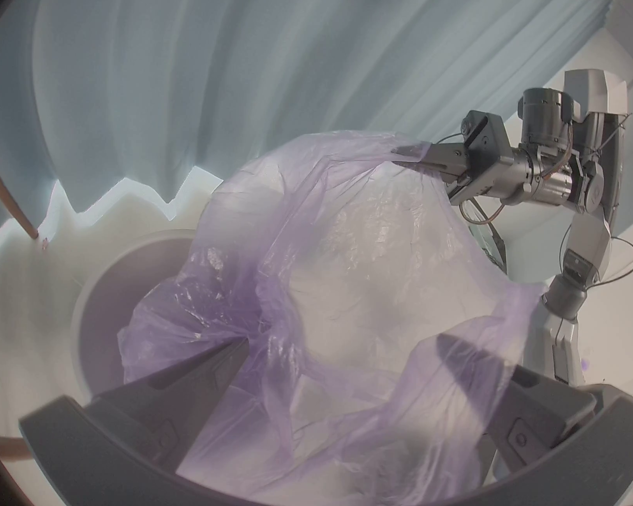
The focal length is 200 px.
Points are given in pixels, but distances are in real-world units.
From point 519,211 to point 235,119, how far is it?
8.153 feet

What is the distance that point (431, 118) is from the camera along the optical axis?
71.6 cm

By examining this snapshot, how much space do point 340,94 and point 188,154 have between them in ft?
1.286

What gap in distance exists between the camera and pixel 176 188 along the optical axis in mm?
419

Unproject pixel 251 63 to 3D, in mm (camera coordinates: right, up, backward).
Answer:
(-128, 333, -268)

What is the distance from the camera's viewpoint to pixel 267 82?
294 mm

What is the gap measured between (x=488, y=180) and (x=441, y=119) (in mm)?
965

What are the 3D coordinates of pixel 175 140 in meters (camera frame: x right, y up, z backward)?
(-0.279, 0.210, -0.316)

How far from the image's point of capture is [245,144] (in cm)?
41.2

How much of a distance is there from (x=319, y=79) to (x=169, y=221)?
49.1cm

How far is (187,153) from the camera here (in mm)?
401

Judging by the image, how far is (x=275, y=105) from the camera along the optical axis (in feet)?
1.499

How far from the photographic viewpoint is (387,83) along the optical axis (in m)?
0.462

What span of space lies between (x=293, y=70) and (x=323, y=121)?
150 millimetres

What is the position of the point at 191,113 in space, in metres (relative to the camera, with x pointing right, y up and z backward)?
(-0.261, 0.274, -0.321)

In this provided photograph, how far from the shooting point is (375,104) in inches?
20.52

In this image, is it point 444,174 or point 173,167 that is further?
point 173,167

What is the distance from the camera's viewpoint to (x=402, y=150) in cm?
16.1

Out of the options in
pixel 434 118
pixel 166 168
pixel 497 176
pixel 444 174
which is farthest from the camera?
pixel 434 118

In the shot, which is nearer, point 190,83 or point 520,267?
point 190,83

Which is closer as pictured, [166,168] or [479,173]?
[479,173]

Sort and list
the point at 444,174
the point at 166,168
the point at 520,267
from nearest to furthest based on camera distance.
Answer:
the point at 444,174 < the point at 166,168 < the point at 520,267

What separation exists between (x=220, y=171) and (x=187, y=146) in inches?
4.35
